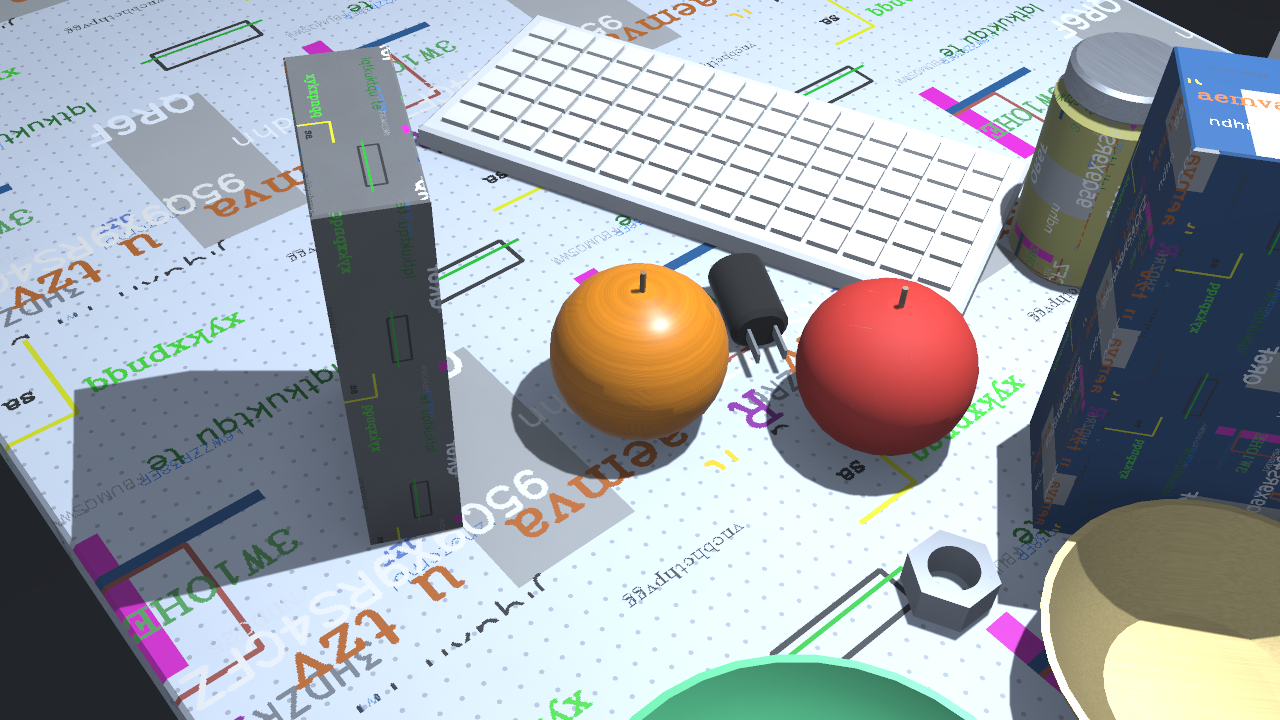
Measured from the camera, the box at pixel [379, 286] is 42.7cm away.
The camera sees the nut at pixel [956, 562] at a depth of 51.9cm.
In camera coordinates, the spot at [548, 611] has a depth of 50.5cm.
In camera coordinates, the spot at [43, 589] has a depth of 131.2cm.
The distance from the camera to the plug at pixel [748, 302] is 59.6cm.
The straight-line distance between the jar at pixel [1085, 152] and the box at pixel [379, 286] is 33.6cm.
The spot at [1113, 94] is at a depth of 56.7cm.
